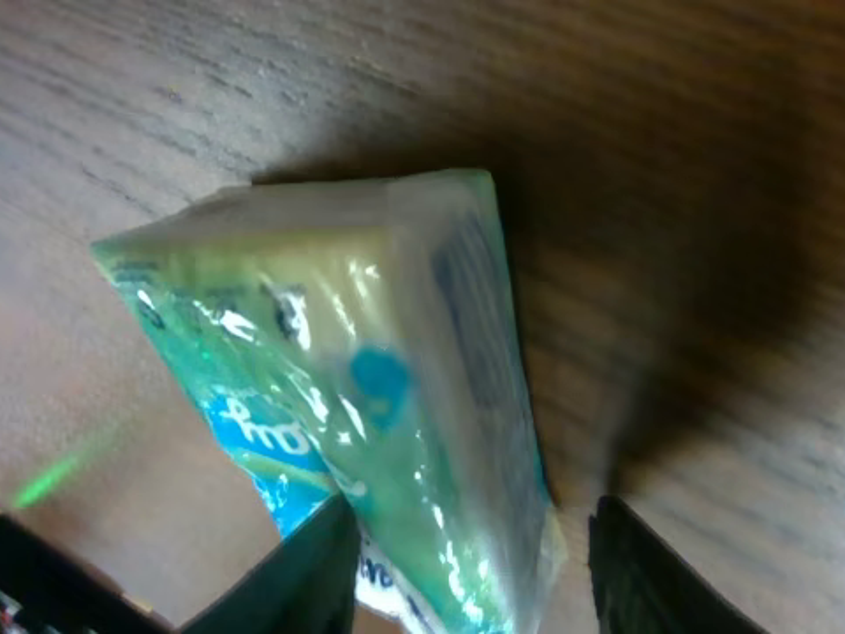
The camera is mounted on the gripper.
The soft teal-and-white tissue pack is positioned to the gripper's left.
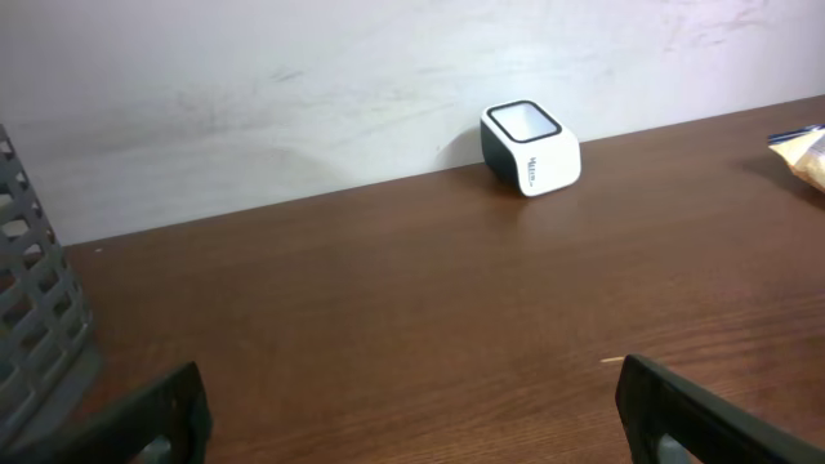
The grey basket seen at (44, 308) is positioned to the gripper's left.
